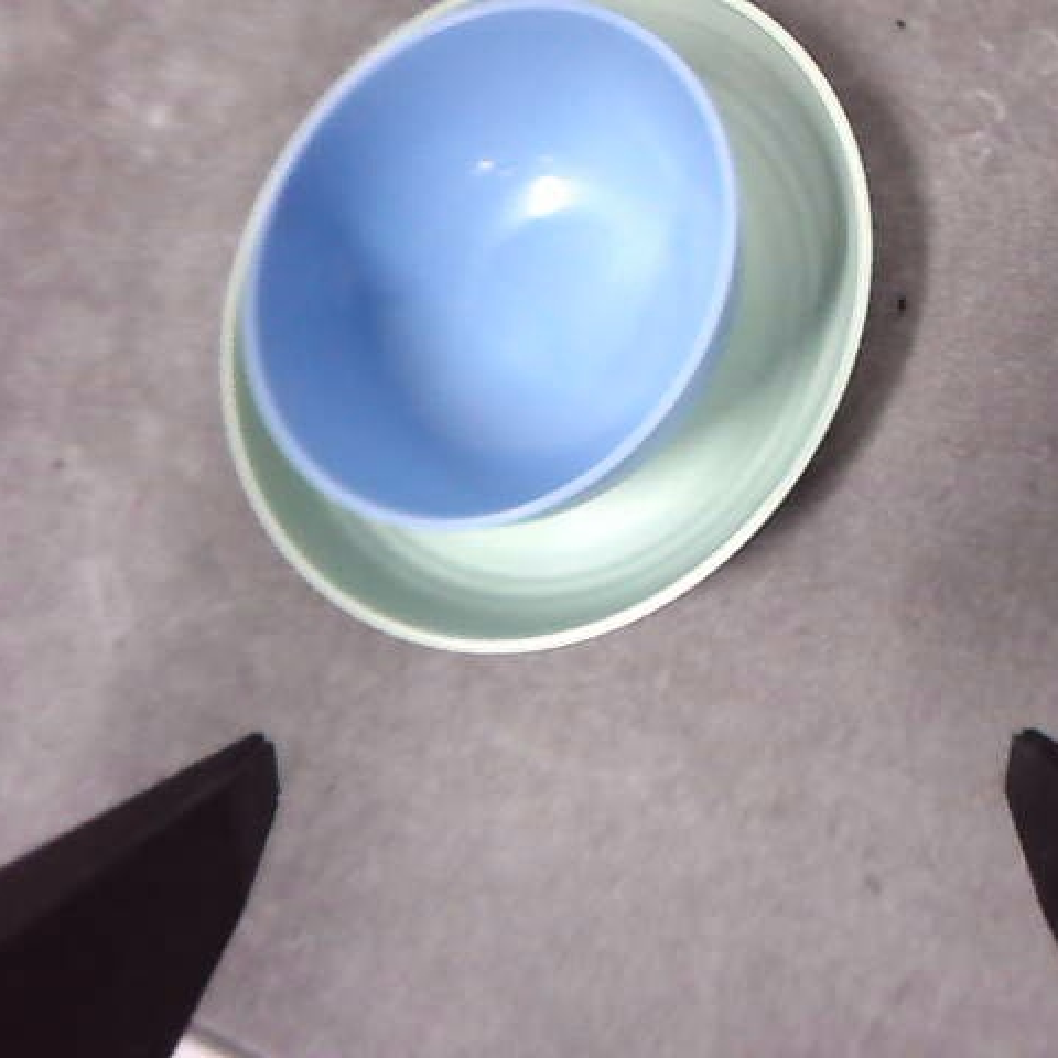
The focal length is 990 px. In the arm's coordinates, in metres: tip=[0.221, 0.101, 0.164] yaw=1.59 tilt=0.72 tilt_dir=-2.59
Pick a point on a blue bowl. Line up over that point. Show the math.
Blue bowl: pixel (490, 261)
Spot straight below the gripper: (869, 763)
Error right in the picture ≈ -0.108 m
Error up in the picture ≈ 0.151 m
Picture right, in the arm's axes = (cos(yaw), sin(yaw)) = (cos(1.59), sin(1.59)) = (-0.019, 1.000)
Picture up, in the arm's axes = (-sin(yaw), cos(yaw)) = (-1.000, -0.019)
Move = error right · picture right + error up · picture up = -0.108 · (-0.019, 1.000) + 0.151 · (-1.000, -0.019) = (-0.149, -0.111) m
New position = tip + move = (0.221, 0.101) + (-0.149, -0.111) = (0.072, -0.010) m
Length of the move = √((-0.149)² + (-0.111)²) = 0.186 m
Lined up already (within 0.02 m)? 0.186 ≥ 0.02, so no
